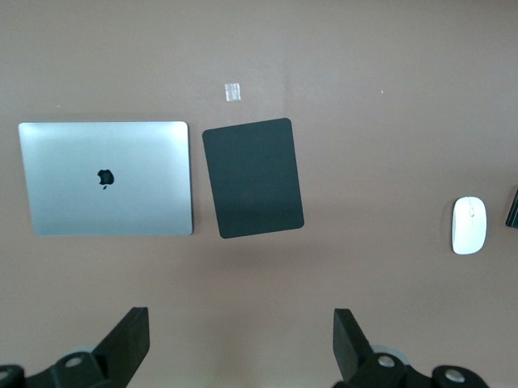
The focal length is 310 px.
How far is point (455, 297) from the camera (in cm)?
63.0
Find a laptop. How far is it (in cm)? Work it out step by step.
Location: (101, 178)
Edges: (26, 179), (190, 178)
Size in the image = √((190 − 26)² + (179 − 178)²) = 164 px
Physical size ≈ 30.3 cm
Depth = focal length × physical size / size in the image = 310 × 30.3 / 164 = 57.3 cm
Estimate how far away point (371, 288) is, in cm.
62.5
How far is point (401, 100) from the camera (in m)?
0.561
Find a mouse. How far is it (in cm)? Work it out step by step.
Location: (470, 218)
Edges: (469, 196), (469, 254)
Size in the image = 254 − 196 = 58 px
Physical size ≈ 11.3 cm
Depth = focal length × physical size / size in the image = 310 × 11.3 / 58 = 60.4 cm
